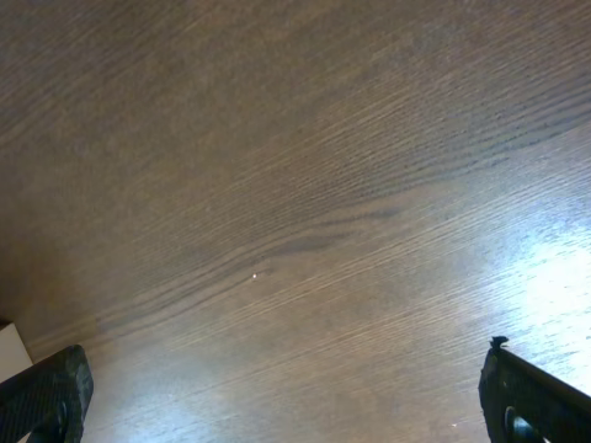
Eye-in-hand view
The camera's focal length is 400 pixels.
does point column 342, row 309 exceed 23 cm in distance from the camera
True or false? True.
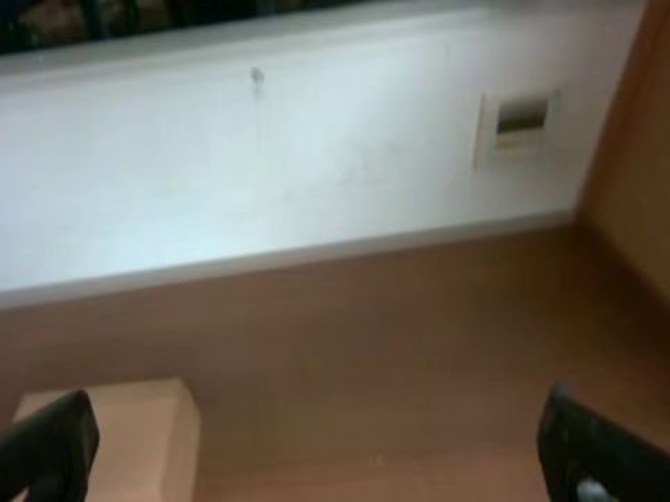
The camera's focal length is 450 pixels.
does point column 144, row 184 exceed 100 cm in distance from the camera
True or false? False.
